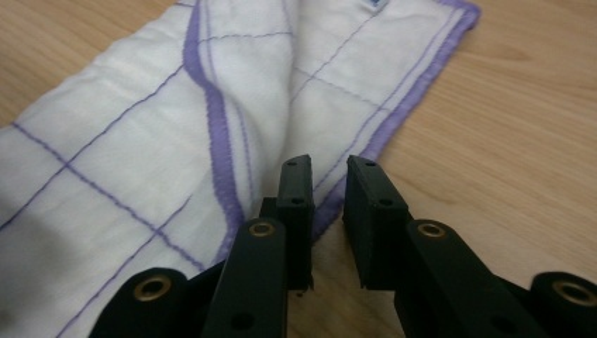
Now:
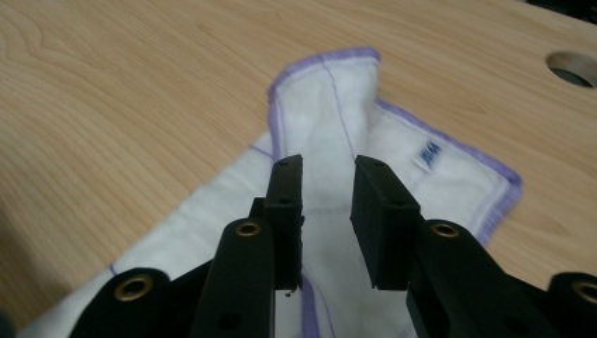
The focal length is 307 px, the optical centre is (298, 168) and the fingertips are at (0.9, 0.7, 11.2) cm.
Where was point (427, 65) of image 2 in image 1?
out of view
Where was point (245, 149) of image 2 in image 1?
[169, 7]
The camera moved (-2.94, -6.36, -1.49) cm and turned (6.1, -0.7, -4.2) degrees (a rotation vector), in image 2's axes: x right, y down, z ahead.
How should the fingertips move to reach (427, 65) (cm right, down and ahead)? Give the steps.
Same point in image 1: out of view, so can't triangulate
Depth by eye ≈ 24.9 cm
Right of the camera = (x - centre x) × depth / focal length = (427 - 298) × 24.9 / 307 = 10.5 cm
Down from the camera = (y - centre y) × depth / focal length = (65 - 168) × 24.9 / 307 = -8.4 cm
From the fingertips = (right, down, depth) - fingertips = (10.5, -8.4, 24.9) - (0.9, 0.7, 11.2) = (9.6, -9.1, 13.7) cm
Would closing now pinch that exact spot? no
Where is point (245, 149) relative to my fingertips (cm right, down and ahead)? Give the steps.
Same point in image 1: (169, 7)
Lens distortion: small
With the camera's turn undone = (169, 7) rotated by (-6.1, 0.7, 4.2) degrees = (190, 39)
Disparity in y = 39 - 149 = -110 px
Pixels from centre = 39 - 168 = -129 px
Depth = (focal length × move down - pixels from centre × move ahead) / disparity = (307 × (-6.36) - (-129) × (-1.49)) / (-110) = (-1952.52 - 192.21) / (-110) = -2144.73 / (-110) = 19.5 cm
Right of the camera = (x - centre x) × depth / focal length = (245 - 298) × 19.5 / 307 = -3.4 cm
Down from the camera = (y - centre y) × depth / focal length = (149 - 168) × 19.5 / 307 = -1.2 cm
From the fingertips = (right, down, depth) - fingertips = (-3.4, -1.2, 19.5) - (0.9, 0.7, 11.2) = (-4.3, -1.9, 8.3) cm
Would closing now pinch that exact spot? no
